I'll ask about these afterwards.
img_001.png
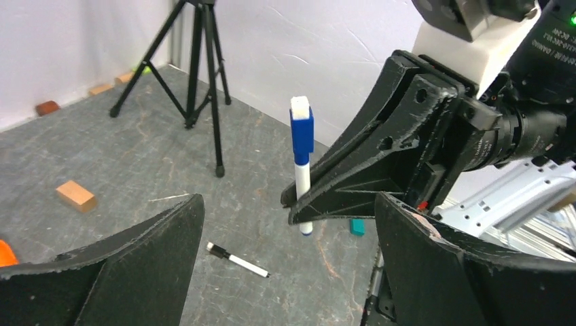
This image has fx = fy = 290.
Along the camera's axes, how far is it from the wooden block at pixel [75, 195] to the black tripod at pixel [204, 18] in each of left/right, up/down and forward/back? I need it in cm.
right by 19.1 cm, up by 28.6 cm, forward by 3.0 cm
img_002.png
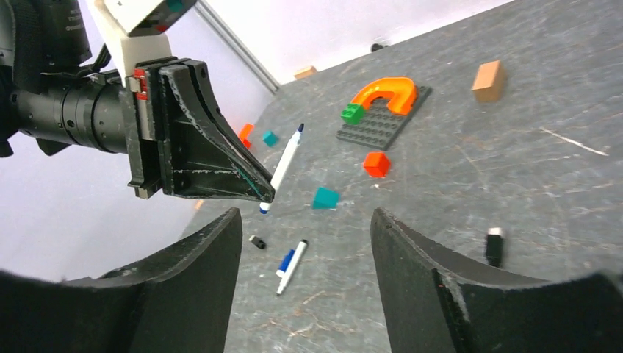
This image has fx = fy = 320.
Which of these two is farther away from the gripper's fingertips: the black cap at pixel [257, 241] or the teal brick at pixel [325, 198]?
the black cap
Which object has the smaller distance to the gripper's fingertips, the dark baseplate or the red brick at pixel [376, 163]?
the red brick
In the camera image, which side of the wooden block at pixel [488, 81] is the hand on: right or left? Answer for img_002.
left
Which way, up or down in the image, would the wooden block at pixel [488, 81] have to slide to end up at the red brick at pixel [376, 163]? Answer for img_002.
down
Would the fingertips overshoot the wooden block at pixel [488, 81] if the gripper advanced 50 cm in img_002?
yep
